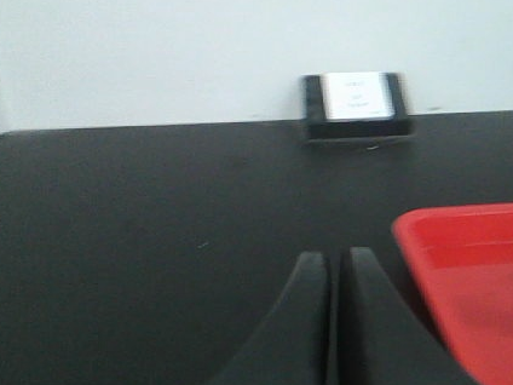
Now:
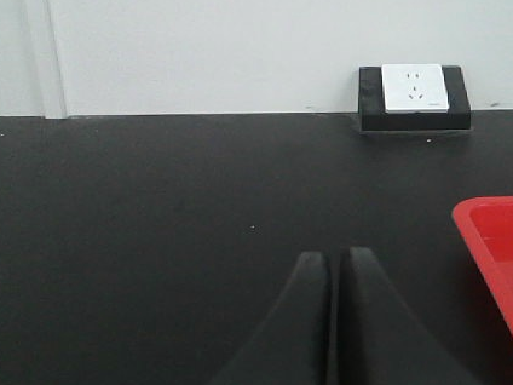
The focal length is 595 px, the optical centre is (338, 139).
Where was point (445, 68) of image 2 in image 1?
[386, 75]
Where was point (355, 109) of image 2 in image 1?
[300, 117]
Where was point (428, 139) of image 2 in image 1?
[371, 147]
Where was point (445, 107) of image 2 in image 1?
[386, 114]
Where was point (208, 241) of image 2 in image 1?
[158, 263]
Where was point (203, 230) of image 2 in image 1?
[153, 252]
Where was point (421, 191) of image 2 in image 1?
[366, 202]
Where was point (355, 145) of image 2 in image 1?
[301, 155]
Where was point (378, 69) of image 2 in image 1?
[321, 78]
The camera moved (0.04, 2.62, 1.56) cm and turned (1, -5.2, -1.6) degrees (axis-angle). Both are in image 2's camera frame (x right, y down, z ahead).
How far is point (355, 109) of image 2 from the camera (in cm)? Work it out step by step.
Match in image 1: (300, 117)
Lens distortion: small
Corrected for the turn = (300, 117) rotated by (-1, 5.2, 1.6) degrees = (355, 127)
Parallax in y = 127 − 109 = 18 px
Pixels from centre = 127 − 139 = -12 px
Depth = (focal length × move down − pixels from centre × move ahead) ÷ parallax = (595 × 2.62 − (-12) × 1.56) ÷ 18 = (1558.9 − (-18.72)) ÷ 18 = 1577.62 ÷ 18 = 87.6 cm
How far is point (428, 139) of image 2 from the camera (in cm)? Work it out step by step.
Match in image 1: (371, 147)
Lens distortion: small
Corrected for the turn = (371, 147) rotated by (-1, 5.2, 1.6) degrees = (425, 159)
Parallax in y = 159 − 139 = 20 px
Pixels from centre = 159 − 139 = 20 px
Depth = (focal length × move down − pixels from centre × move ahead) ÷ parallax = (595 × 2.62 − 20 × 1.56) ÷ 20 = (1558.9 − 31.2) ÷ 20 = 1527.7 ÷ 20 = 76.4 cm
